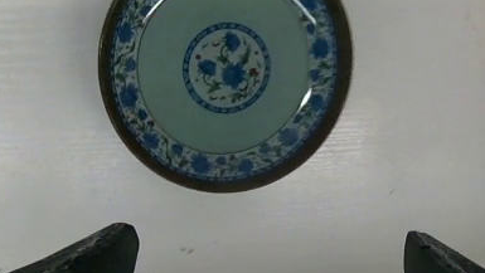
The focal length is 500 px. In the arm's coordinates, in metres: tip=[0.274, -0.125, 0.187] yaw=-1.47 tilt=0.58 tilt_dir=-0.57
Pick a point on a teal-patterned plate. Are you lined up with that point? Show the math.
Teal-patterned plate: pixel (226, 59)
Where the gripper would land: (170, 97)
Offset right in the picture ≈ 0.035 m
Offset up in the picture ≈ 0.020 m
Picture right, in the arm's axes = (cos(yaw), sin(yaw)) = (cos(-1.47), sin(-1.47)) = (0.101, -0.995)
Picture up, in the arm's axes = (-sin(yaw), cos(yaw)) = (0.995, 0.101)
Move = offset right × picture right + offset up × picture up = 0.035 × (0.101, -0.995) + 0.020 × (0.995, 0.101) = (0.023, -0.033) m
Goal = tip + move = (0.274, -0.125) + (0.023, -0.033) = (0.297, -0.158) m
Length of the move = √(0.023² + (-0.033)²) = 0.040 m
Lined up (within 0.02 m)? 0.040 ≥ 0.02, so no
